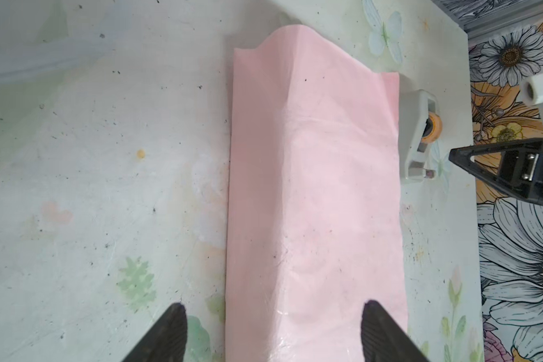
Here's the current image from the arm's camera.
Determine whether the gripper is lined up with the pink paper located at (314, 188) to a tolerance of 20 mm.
nope
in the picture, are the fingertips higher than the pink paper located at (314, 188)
nope
